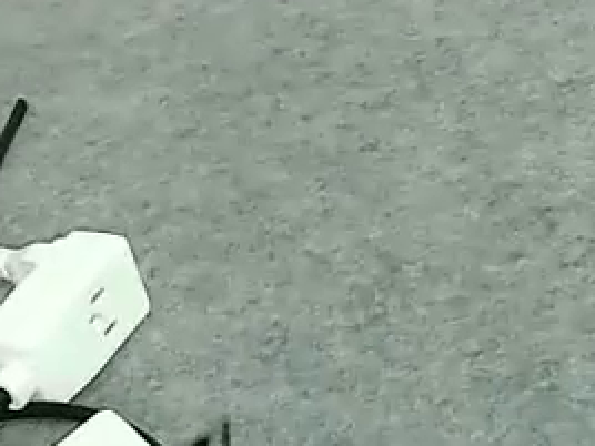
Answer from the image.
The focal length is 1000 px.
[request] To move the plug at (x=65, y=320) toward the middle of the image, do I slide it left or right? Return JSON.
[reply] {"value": "right"}
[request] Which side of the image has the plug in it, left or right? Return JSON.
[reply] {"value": "left"}
